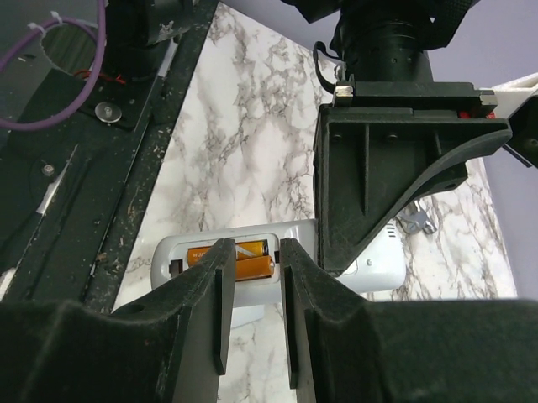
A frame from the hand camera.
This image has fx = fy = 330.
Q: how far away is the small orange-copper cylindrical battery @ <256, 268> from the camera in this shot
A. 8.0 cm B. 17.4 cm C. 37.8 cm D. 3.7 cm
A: B.
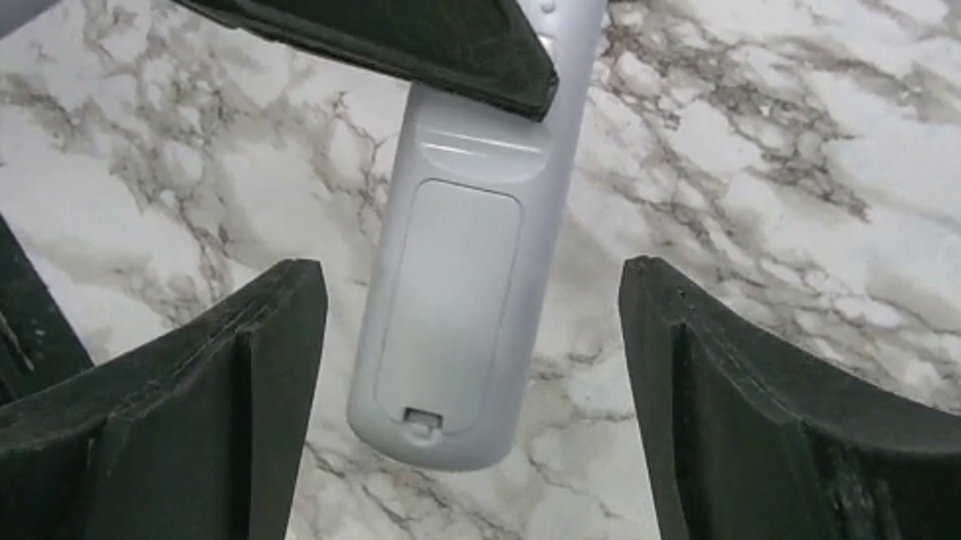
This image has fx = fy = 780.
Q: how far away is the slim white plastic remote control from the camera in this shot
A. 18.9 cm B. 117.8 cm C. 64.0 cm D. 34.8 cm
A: A.
